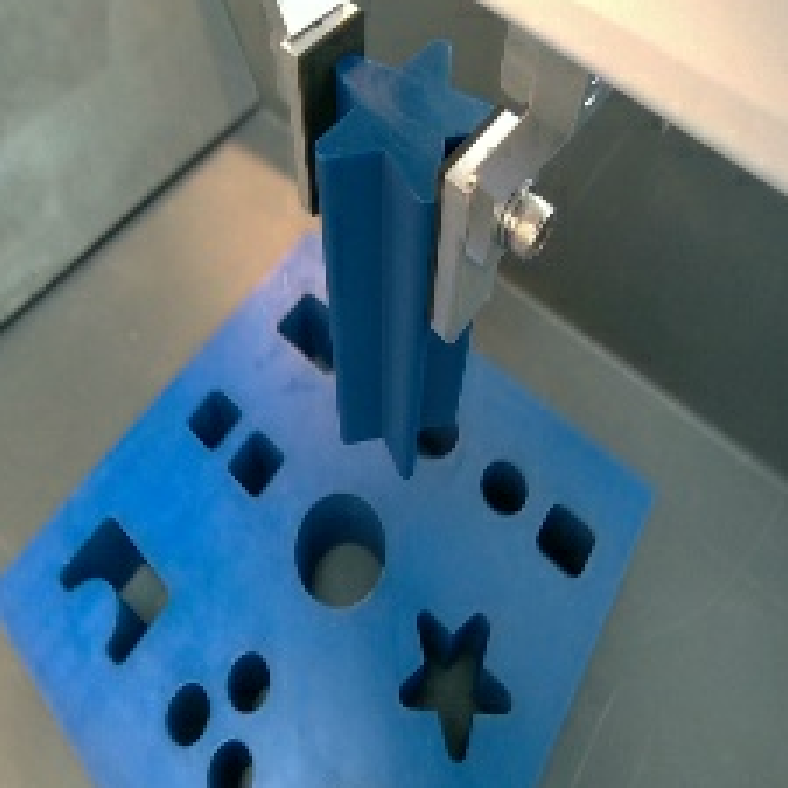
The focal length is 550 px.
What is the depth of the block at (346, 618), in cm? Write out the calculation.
Actual span ~ 22.8 cm
Endpoints: (120, 445), (540, 767)
Apparent span = sqrt((540 - 120)**2 + (767 - 445)**2) = 529 px
Distance = focal length * actual span / apparent span = 550 * 22.8 / 529 = 23.7 cm
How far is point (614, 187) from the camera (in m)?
0.31
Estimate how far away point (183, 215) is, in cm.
44.4
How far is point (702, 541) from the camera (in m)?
0.30
